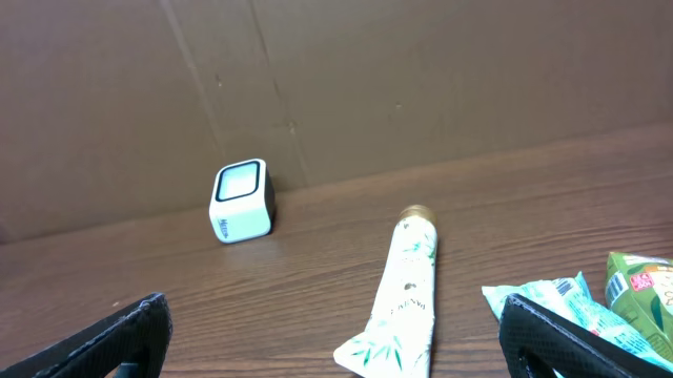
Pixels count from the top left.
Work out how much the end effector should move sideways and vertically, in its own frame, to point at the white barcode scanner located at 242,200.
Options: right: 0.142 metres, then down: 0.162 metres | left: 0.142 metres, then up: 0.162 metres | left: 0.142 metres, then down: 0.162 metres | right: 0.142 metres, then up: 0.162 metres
left: 0.142 metres, then down: 0.162 metres
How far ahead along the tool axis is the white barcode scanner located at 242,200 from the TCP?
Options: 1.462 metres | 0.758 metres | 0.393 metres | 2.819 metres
0.393 metres
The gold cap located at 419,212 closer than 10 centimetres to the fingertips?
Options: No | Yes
No
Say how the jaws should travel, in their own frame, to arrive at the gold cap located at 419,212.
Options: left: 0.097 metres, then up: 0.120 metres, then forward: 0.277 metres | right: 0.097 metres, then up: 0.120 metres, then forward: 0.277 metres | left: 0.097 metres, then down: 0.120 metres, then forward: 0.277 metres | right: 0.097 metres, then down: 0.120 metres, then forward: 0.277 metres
right: 0.097 metres, then down: 0.120 metres, then forward: 0.277 metres
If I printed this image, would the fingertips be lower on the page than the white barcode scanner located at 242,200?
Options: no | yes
yes
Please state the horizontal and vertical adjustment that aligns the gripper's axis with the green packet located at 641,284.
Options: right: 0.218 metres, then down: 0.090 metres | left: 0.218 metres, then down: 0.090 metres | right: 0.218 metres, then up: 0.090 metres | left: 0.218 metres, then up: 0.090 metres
right: 0.218 metres, then down: 0.090 metres
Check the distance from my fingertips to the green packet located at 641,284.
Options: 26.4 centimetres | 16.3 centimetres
26.4 centimetres
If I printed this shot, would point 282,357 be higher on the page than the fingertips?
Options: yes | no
no
